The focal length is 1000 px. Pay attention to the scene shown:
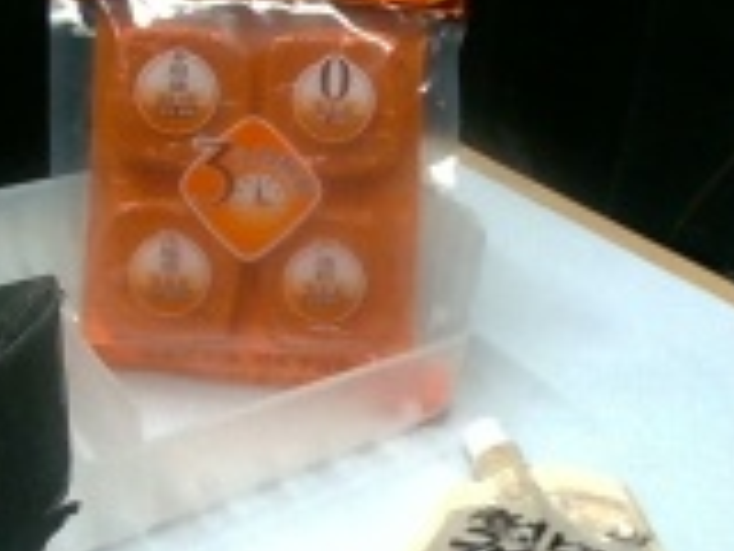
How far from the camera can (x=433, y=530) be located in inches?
15.23

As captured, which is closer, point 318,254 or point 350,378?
point 350,378

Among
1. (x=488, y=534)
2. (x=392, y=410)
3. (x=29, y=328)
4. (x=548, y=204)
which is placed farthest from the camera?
(x=548, y=204)

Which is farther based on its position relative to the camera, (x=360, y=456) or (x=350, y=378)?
(x=360, y=456)

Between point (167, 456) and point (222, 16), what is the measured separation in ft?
0.635

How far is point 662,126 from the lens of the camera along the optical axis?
1.687 m

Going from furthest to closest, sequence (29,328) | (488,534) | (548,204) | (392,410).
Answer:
1. (548,204)
2. (392,410)
3. (488,534)
4. (29,328)

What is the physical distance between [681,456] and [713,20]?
4.257 ft

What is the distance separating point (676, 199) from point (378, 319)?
138.4 centimetres

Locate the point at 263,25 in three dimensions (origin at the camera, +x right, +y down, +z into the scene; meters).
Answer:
(-0.045, -0.109, 0.436)

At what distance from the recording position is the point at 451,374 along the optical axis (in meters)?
0.441

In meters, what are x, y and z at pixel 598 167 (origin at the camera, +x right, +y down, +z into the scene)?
(0.411, -0.191, 1.781)

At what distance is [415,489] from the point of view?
0.418 metres

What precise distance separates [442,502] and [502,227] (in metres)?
0.276

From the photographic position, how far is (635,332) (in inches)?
21.26

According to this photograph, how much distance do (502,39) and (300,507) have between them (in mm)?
1355

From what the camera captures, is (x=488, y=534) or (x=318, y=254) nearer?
(x=488, y=534)

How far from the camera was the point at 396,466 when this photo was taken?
430mm

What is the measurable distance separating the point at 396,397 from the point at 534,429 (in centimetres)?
7.3

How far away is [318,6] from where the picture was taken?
1.438ft

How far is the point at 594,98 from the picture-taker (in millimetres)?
1736

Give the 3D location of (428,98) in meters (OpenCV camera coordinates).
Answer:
(0.028, -0.079, 0.450)

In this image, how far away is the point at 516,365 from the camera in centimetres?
50.6
